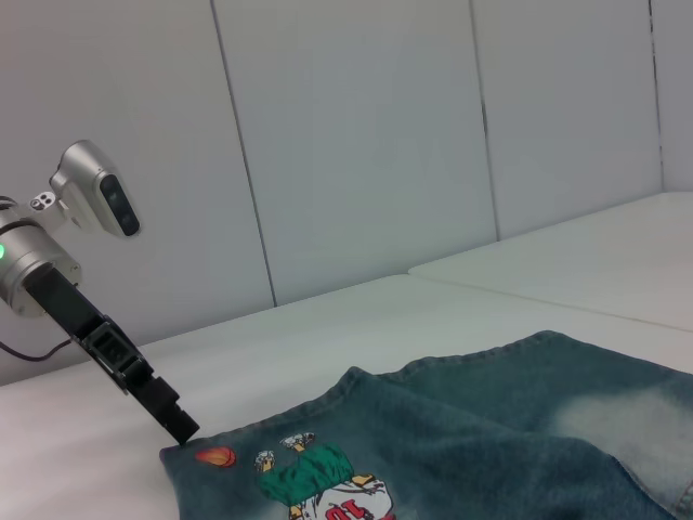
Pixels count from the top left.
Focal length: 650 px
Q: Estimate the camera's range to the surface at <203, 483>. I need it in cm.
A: About 43.7 centimetres.
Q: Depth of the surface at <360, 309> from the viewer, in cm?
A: About 82.9 centimetres.
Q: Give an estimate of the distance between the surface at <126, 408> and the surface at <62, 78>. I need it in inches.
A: About 16.1 inches.
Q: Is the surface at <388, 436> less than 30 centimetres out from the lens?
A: No.
